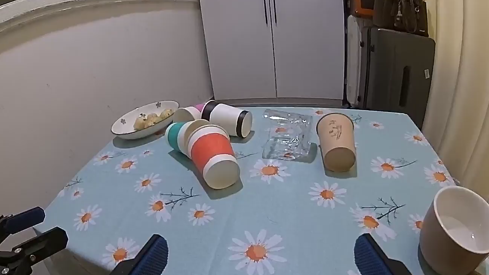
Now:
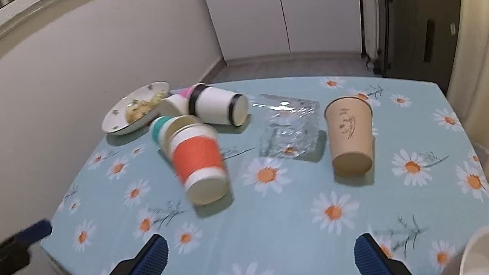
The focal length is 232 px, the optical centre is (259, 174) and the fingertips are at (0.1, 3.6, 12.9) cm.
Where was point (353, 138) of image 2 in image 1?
[340, 139]
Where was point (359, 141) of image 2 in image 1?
[345, 141]
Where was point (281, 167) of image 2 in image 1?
[281, 165]
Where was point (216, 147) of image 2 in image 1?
[229, 144]
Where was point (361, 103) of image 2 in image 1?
[346, 118]
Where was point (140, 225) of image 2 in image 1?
[152, 206]
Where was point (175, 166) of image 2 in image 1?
[192, 157]
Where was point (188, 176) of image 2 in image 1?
[207, 161]
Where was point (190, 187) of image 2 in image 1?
[209, 170]
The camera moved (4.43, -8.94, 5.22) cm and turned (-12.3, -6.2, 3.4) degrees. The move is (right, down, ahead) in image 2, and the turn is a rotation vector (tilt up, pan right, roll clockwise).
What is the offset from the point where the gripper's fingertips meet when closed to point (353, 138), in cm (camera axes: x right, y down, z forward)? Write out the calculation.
Same point in image 1: (340, 139)
Lens distortion: small
With the camera's turn undone = (340, 139) rotated by (12.3, 6.2, -3.4) degrees = (372, 76)
Disparity in y = 76 - 138 = -62 px
Pixels from centre = 76 - 174 = -98 px
Depth = (focal length * move down - pixels from centre * move ahead) / disparity = (232 * (-8.94) - (-98) * 5.22) / (-62) = (-2074.08 - (-511.56)) / (-62) = -1562.52 / (-62) = 25.2 cm
Right of the camera ~ 10.9 cm
Down from the camera ~ -4.2 cm
From the fingertips = (right, down, depth) - fingertips = (10.9, -4.2, 25.2) - (0.1, 3.6, 12.9) = (10.8, -7.8, 12.3) cm
Between the fingers? no
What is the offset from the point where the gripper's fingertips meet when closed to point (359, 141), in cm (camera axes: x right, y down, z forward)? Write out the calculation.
Same point in image 1: (345, 141)
Lens distortion: small
With the camera's turn undone = (345, 141) rotated by (12.3, 6.2, -3.4) degrees = (377, 78)
Disparity in y = 78 - 141 = -63 px
Pixels from centre = 78 - 174 = -96 px
Depth = (focal length * move down - pixels from centre * move ahead) / disparity = (232 * (-8.94) - (-96) * 5.22) / (-63) = (-2074.08 - (-501.12)) / (-63) = -1572.96 / (-63) = 25.0 cm
Right of the camera ~ 11.5 cm
Down from the camera ~ -3.8 cm
From the fingertips = (right, down, depth) - fingertips = (11.5, -3.8, 25.0) - (0.1, 3.6, 12.9) = (11.4, -7.4, 12.1) cm
Between the fingers? no
